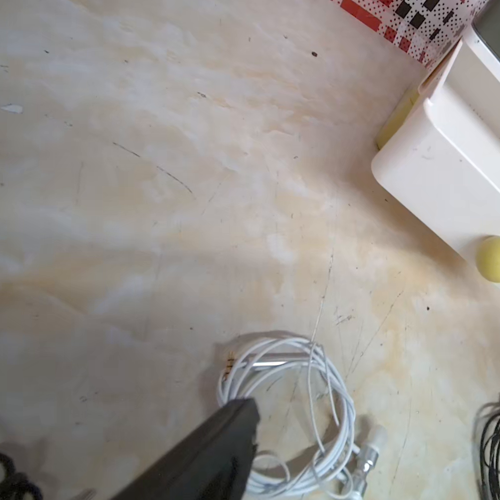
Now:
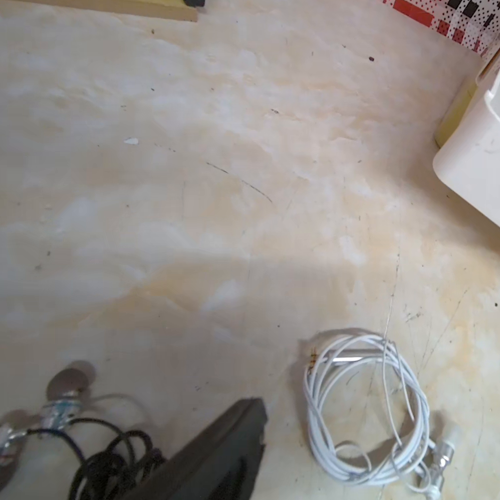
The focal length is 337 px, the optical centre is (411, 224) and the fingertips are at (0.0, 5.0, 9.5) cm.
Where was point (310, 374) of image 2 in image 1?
[226, 380]
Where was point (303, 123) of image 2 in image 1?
[234, 111]
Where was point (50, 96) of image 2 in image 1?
out of view
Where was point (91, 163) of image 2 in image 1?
out of view
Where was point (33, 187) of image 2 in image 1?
out of view
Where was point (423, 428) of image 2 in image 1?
[348, 433]
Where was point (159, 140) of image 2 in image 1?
[52, 112]
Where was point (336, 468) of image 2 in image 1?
[250, 481]
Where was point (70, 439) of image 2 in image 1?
out of view
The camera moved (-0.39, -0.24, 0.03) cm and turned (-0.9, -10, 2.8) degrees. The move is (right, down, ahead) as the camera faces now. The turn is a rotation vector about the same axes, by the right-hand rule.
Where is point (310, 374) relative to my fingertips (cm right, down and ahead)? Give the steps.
Match in image 1: (226, 380)
Lens distortion: small
With the camera's turn undone = (226, 380) rotated by (0.9, 10, -2.8) degrees = (304, 369)
Parallax in x = 304 - 310 = -6 px, too small to triangulate
Depth by eye ≈ 18.8 cm
Right of the camera ≈ -5.6 cm
Down from the camera ≈ 7.8 cm
From the fingertips = (right, down, depth) - fingertips = (-5.6, 7.8, 18.8) - (0.0, 5.0, 9.5) = (-5.6, 2.8, 9.3) cm
Between the fingers? no
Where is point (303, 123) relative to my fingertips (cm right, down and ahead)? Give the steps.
Match in image 1: (234, 111)
Lens distortion: small
With the camera's turn undone = (234, 111) rotated by (0.9, 10, -2.8) degrees = (298, 120)
Parallax in x = 298 - 303 = -5 px, too small to triangulate
Depth by eye ≈ 28.5 cm
Right of the camera ≈ -9.1 cm
Down from the camera ≈ -8.0 cm
From the fingertips = (right, down, depth) - fingertips = (-9.1, -8.0, 28.5) - (0.0, 5.0, 9.5) = (-9.1, -13.0, 19.0) cm
Between the fingers? no
